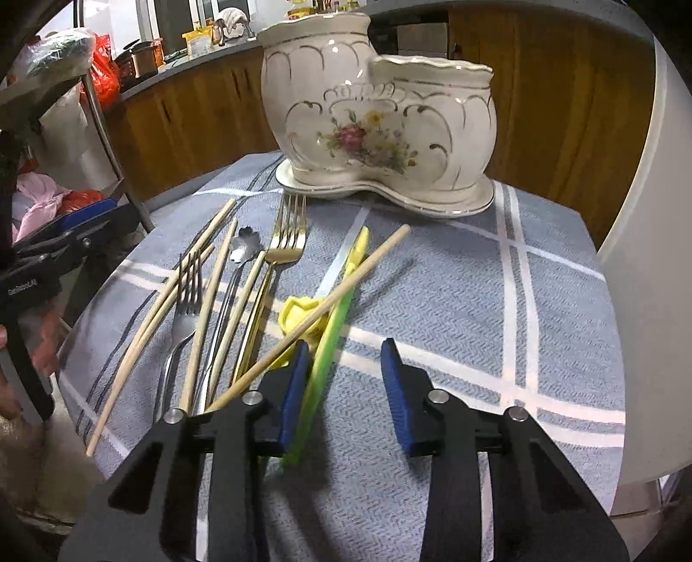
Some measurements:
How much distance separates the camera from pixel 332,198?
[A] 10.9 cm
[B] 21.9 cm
[B] 21.9 cm
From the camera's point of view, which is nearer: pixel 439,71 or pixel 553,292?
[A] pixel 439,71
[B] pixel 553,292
[A] pixel 439,71
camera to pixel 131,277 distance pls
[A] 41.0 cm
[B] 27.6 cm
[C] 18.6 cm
[C] 18.6 cm
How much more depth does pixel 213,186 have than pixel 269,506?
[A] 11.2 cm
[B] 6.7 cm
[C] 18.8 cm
[C] 18.8 cm
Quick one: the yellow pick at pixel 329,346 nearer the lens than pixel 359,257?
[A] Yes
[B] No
[A] Yes
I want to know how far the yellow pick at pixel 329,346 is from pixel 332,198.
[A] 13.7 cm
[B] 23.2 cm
[A] 13.7 cm
